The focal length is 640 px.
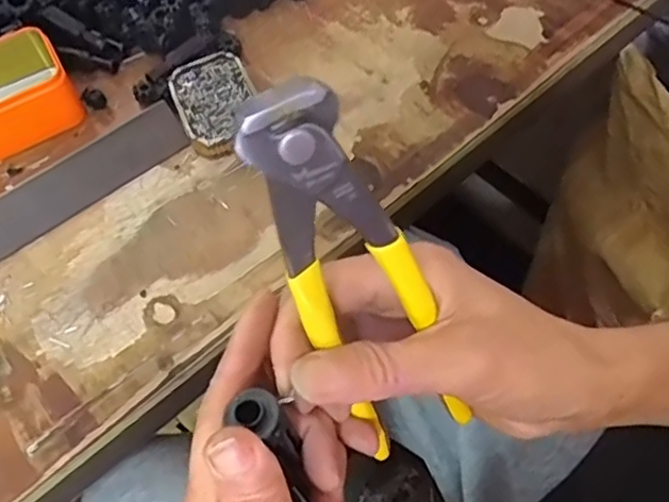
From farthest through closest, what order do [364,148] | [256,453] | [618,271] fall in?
[618,271] > [364,148] > [256,453]

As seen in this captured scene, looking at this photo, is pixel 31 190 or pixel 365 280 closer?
pixel 365 280

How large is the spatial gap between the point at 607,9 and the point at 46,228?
0.470 metres

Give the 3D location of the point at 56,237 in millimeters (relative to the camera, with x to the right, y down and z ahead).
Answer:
(-202, -10, 467)

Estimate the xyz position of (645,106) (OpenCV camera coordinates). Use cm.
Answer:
(27.4, -12.7, 56.7)

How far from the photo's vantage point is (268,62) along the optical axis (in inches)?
20.88

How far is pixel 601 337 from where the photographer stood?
253mm

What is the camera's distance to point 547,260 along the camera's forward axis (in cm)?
74.0

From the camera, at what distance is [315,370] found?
21.9 centimetres

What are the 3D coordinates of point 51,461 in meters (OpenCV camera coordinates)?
(-0.170, 0.126, 0.386)

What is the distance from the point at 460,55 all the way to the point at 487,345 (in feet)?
1.159

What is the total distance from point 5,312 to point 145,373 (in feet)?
0.374

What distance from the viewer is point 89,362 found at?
0.415 meters

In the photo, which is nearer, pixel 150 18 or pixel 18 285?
pixel 18 285

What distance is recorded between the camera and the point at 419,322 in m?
0.233

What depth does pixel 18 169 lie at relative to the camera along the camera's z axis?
50.0 cm

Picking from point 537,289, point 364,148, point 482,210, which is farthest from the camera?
point 482,210

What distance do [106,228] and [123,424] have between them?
0.483ft

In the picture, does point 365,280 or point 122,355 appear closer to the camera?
point 365,280

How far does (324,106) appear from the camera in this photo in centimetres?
18.5

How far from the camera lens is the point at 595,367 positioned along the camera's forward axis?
24.4 cm

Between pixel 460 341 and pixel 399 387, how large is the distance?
0.085 feet

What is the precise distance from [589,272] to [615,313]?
0.160 ft
